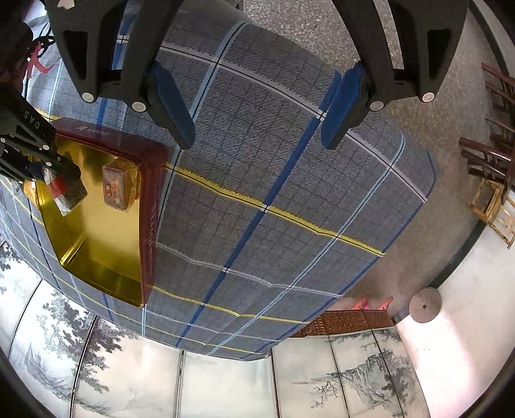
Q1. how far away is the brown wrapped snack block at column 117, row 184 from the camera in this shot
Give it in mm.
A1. Around 159 mm.

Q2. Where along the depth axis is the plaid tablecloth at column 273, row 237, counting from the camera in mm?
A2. Depth: 228 mm.

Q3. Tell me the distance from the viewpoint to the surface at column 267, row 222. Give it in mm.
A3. The surface at column 267, row 222 sits about 217 mm away.

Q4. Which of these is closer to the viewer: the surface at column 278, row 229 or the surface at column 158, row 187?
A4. Closer: the surface at column 158, row 187

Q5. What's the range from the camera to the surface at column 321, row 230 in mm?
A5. 227 mm or so.

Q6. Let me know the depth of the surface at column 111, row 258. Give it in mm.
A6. Roughly 240 mm from the viewpoint.

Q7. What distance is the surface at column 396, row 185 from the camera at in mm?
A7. Roughly 200 mm from the viewpoint.

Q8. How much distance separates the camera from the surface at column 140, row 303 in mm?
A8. I'd estimate 229 mm.

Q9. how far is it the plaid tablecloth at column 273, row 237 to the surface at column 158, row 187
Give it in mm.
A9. Best guess: 138 mm.

